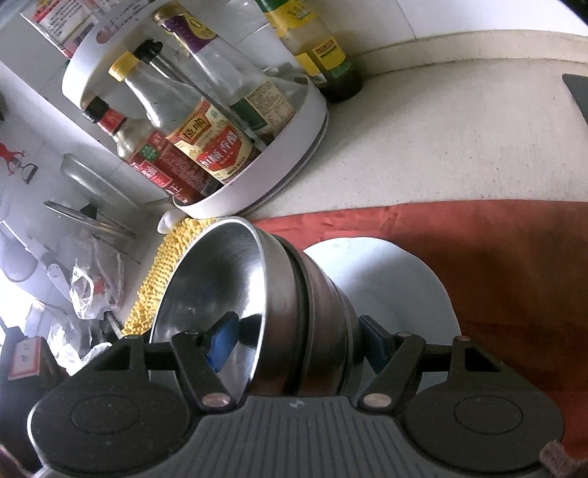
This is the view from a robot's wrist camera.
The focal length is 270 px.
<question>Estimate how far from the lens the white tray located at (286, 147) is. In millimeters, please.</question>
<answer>309</answer>
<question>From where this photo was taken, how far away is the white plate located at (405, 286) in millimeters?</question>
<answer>154</answer>
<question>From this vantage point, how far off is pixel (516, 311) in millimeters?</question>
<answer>127</answer>
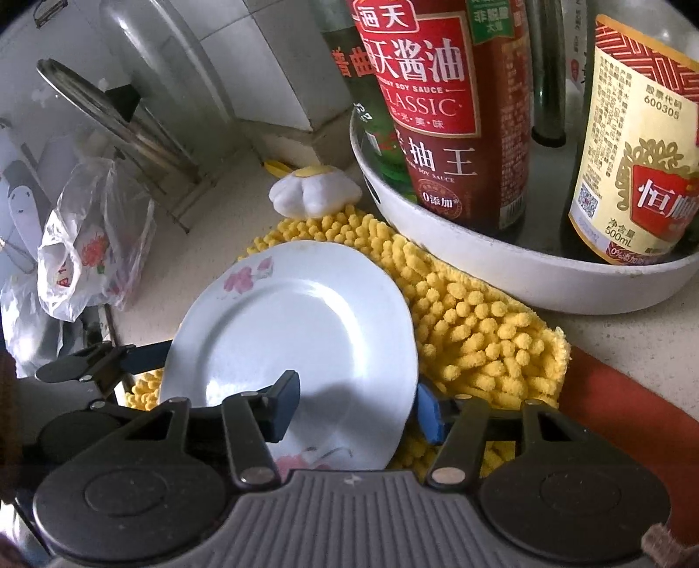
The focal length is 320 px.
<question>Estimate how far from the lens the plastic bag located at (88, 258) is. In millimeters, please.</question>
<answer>260</answer>
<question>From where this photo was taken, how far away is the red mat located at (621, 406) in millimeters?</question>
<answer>117</answer>
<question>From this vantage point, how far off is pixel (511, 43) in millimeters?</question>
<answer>68</answer>
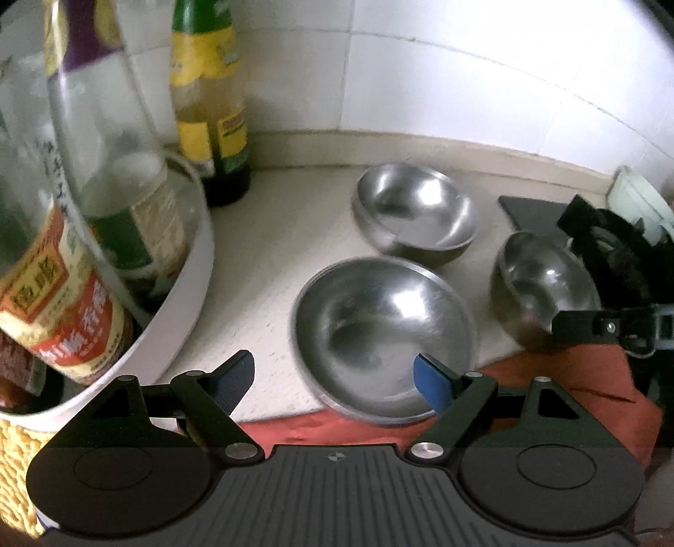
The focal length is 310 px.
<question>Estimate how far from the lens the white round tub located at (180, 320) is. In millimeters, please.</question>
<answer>192</answer>
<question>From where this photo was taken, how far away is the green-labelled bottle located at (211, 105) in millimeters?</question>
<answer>216</answer>
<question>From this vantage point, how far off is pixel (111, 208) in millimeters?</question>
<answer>128</answer>
